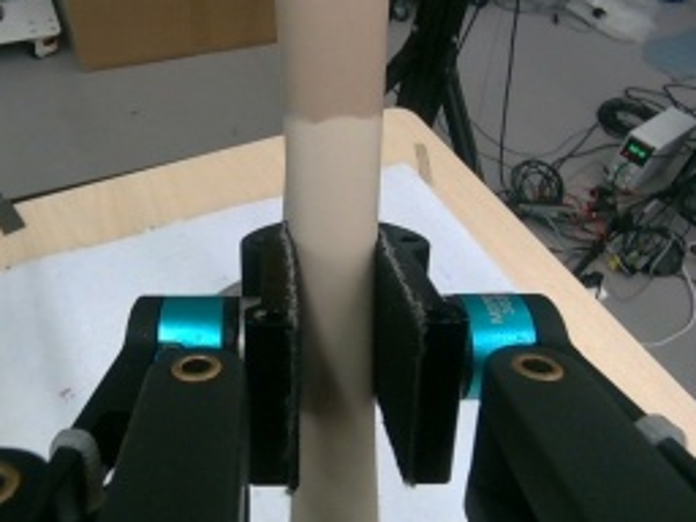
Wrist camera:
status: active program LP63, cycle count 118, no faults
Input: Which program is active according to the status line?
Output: The active program is LP63.
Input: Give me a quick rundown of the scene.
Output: A black two-jaw gripper with teal parts is around an upright beige cylinder, above a light wood table partly covered by a white sheet. Behind it is a grey floor with a brown box, a black stand, and a mess of cables next to a small device with a green display.
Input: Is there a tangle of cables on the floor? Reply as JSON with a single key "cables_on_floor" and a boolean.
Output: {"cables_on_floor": true}
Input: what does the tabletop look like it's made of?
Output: Light-coloured wood
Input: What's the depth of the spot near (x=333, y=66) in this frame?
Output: The spot near (x=333, y=66) appears at a camera distance of 78 mm.
